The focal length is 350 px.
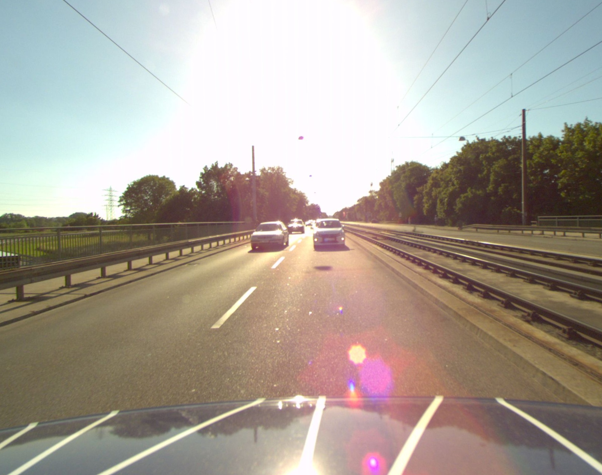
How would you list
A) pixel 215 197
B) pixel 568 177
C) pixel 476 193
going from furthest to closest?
pixel 215 197 > pixel 476 193 > pixel 568 177

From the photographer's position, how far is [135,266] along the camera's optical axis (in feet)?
43.0

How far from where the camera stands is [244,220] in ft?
163

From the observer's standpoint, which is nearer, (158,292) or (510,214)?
(158,292)

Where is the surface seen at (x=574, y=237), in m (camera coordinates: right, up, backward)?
(18.09, 0.01, -21.68)

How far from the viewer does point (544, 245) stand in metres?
16.9

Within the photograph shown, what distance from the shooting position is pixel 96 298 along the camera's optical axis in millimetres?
8275

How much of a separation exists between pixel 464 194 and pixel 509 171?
667 cm

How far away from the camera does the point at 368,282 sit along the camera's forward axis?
8.74m

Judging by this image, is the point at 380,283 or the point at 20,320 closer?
the point at 20,320

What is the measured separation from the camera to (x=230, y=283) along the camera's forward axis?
938cm

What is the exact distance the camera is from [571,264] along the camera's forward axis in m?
10.1

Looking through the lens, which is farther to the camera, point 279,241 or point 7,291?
point 279,241

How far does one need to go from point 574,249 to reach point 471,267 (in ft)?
28.1

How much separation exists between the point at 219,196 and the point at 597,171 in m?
45.5

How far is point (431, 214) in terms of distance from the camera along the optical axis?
220 feet

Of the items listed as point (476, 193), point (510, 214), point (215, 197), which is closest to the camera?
point (510, 214)

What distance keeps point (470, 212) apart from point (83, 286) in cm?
4588

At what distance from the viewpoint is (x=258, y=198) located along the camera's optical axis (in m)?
63.6

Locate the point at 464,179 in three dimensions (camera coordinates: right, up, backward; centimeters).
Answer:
(2361, 827, -4788)

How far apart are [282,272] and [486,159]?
42.3m

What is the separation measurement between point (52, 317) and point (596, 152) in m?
35.1

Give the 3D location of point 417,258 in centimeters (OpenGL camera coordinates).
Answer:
(440, -79, -1272)
